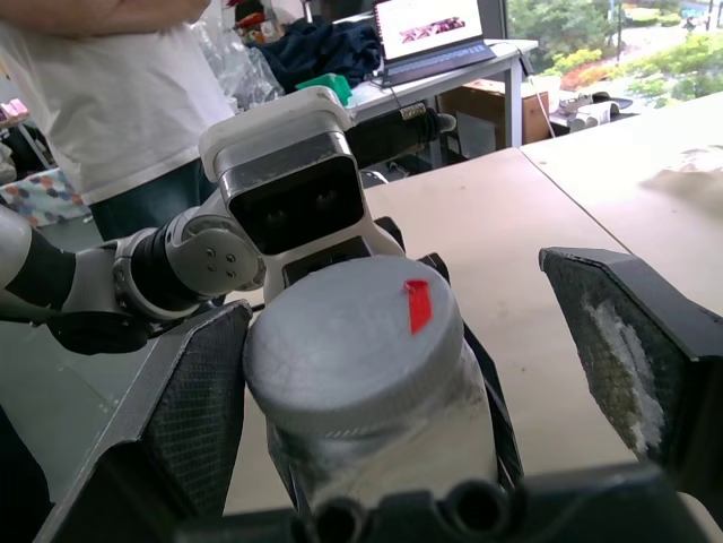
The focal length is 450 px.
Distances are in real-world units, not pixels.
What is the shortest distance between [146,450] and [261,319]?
0.047 meters

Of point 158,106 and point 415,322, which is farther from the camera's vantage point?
point 158,106

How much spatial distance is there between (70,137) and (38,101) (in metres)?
0.088

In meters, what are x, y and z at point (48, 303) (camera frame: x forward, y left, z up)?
(0.286, 0.202, -0.023)

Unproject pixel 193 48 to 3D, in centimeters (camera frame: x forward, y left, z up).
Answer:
(103.3, 38.1, 51.7)

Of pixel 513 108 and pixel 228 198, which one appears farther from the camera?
pixel 513 108

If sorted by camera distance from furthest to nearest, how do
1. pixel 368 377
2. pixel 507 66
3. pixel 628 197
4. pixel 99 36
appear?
pixel 507 66
pixel 99 36
pixel 628 197
pixel 368 377

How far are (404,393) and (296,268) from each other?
0.099 m

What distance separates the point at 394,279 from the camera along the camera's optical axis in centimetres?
10.2

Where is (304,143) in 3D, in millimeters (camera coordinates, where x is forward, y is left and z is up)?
(137, 16, 39)

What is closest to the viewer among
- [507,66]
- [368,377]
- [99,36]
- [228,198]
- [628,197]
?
[368,377]

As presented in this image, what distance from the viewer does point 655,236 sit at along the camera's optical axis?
1.275ft

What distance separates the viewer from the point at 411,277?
3.98 inches

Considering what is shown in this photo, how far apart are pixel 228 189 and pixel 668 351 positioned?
11.4 centimetres

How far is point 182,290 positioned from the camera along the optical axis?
0.977 ft

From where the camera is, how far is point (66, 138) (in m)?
0.907

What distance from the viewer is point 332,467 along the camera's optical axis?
8.6 cm

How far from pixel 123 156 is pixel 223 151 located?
36.50 inches

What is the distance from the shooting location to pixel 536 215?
0.476 meters

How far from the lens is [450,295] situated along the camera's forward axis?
93mm

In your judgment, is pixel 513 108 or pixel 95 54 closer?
pixel 95 54

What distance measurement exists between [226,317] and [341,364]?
24mm

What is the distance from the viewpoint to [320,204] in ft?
0.482
